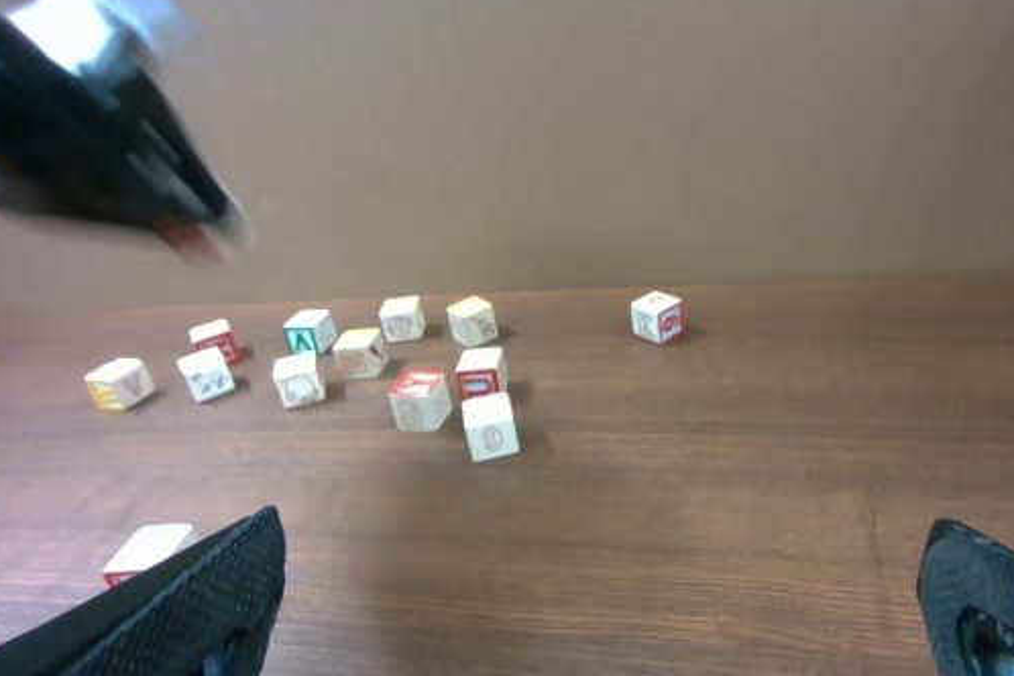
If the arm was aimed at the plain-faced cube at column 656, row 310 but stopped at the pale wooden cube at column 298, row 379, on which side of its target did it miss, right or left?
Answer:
Left.
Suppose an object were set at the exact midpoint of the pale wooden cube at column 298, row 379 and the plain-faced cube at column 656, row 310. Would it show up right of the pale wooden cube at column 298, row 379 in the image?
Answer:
Yes.
